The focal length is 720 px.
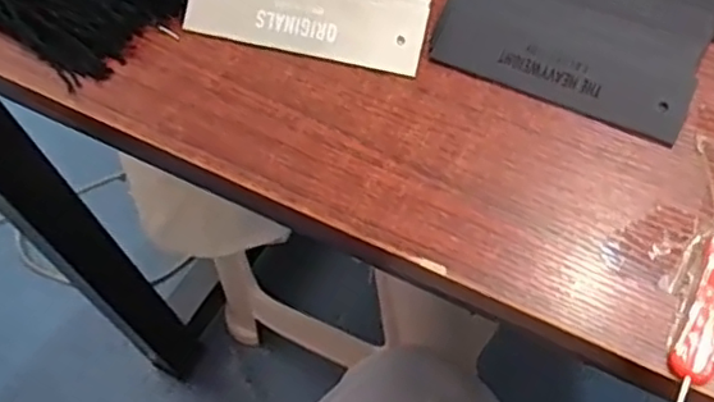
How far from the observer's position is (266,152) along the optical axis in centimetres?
33.4

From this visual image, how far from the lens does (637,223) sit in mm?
291

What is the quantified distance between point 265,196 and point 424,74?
100 millimetres

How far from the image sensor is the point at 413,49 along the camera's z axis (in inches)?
13.91

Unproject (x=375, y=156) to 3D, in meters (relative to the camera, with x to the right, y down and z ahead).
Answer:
(0.009, -0.020, 0.328)

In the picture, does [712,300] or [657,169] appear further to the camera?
[657,169]

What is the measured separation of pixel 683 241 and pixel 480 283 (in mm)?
87

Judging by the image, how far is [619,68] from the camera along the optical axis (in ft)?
1.079

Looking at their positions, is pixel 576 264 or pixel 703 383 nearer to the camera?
pixel 703 383

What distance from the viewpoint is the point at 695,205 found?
29.2cm

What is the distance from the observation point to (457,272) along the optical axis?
0.958 feet

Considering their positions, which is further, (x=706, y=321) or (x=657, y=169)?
(x=657, y=169)

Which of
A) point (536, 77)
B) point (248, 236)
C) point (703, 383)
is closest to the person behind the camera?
point (703, 383)

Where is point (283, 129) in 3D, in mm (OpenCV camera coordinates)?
(-33, -33, 343)

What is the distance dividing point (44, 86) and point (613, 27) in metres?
0.280

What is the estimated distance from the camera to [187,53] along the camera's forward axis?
1.243ft

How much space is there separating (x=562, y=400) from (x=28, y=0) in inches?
32.13

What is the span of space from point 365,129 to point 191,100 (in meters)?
0.086

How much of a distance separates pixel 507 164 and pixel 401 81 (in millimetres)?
72

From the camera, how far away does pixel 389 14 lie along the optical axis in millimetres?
356

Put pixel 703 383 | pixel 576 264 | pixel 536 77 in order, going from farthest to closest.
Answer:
1. pixel 536 77
2. pixel 576 264
3. pixel 703 383

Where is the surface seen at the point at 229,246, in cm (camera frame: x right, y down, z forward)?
(-12.3, 4.4, 74.7)

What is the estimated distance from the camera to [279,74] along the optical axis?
1.197 ft
